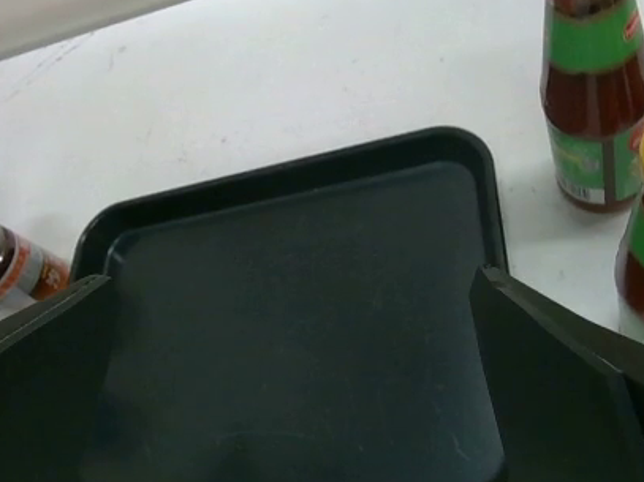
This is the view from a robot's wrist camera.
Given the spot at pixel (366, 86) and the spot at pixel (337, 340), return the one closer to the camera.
spot at pixel (337, 340)
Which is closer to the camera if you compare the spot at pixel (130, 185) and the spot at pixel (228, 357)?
spot at pixel (228, 357)
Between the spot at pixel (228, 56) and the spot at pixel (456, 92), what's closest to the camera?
spot at pixel (456, 92)
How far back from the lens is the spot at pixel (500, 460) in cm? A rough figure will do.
34
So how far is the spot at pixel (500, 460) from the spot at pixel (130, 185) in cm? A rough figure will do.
39
